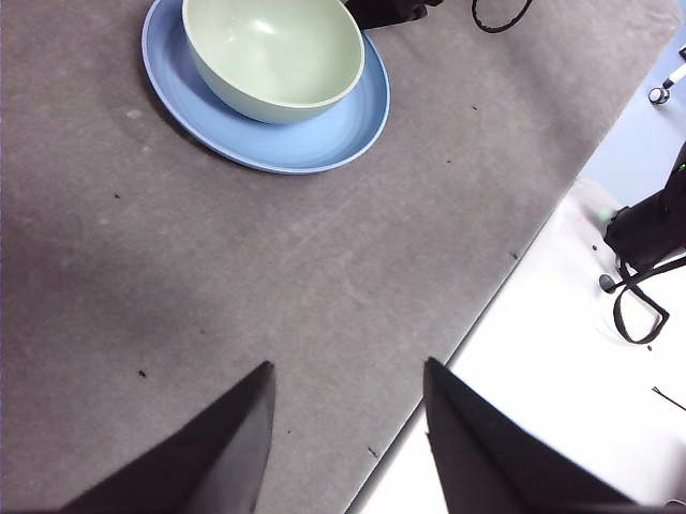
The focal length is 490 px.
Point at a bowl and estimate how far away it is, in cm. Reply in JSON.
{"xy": [280, 59], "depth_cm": 42.7}
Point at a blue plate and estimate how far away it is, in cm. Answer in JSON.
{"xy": [315, 145], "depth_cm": 40.6}
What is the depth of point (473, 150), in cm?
47.9
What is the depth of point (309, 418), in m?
0.328
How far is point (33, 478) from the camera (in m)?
0.263
